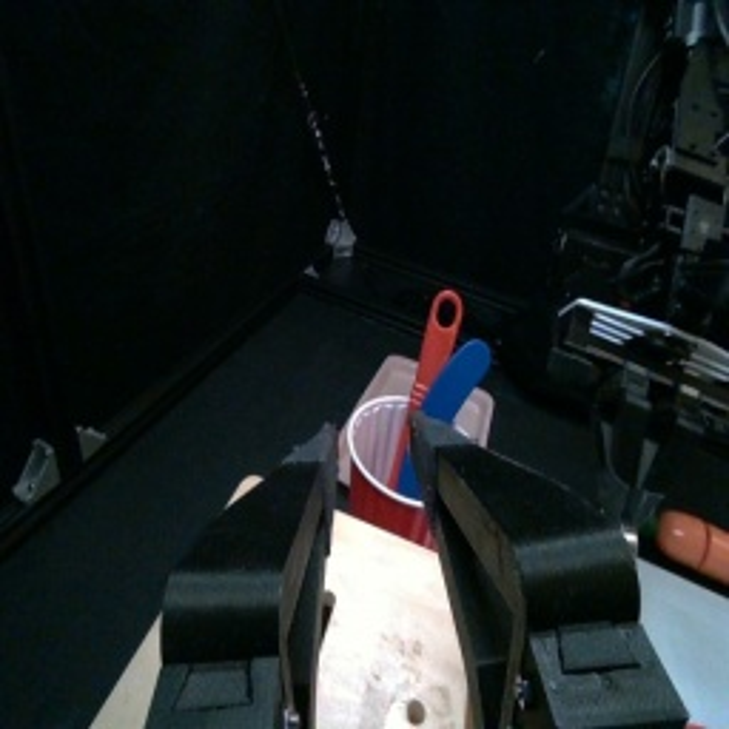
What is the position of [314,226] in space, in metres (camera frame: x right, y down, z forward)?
(-0.088, -0.181, 0.743)

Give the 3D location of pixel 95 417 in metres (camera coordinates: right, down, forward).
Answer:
(-0.259, 0.033, 0.420)

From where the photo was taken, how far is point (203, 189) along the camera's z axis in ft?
1.599

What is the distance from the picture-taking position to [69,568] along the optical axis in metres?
0.341

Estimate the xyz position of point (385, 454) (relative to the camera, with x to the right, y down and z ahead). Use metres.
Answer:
(0.015, 0.050, 0.355)

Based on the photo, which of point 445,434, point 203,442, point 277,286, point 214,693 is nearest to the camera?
point 214,693

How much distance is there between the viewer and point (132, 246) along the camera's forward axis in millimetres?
419

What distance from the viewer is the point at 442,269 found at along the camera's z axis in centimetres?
82.8

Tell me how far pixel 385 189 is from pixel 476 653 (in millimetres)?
768

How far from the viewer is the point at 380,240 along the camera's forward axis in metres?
0.844

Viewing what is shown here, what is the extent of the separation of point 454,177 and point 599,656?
76.5 cm

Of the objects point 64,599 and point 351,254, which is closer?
point 64,599

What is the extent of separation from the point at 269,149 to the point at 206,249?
142 millimetres

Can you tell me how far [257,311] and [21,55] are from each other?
0.350 m

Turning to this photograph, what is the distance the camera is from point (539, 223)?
2.476 ft

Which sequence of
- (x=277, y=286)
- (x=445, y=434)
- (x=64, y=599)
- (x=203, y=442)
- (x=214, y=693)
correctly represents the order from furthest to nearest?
(x=277, y=286), (x=203, y=442), (x=64, y=599), (x=445, y=434), (x=214, y=693)

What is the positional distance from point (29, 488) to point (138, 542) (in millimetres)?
96

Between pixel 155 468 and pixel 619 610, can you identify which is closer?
pixel 619 610

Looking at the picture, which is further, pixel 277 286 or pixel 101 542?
pixel 277 286

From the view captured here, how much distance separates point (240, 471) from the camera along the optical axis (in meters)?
0.438

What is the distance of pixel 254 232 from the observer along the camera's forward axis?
592mm

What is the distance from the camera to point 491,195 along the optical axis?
0.762 metres
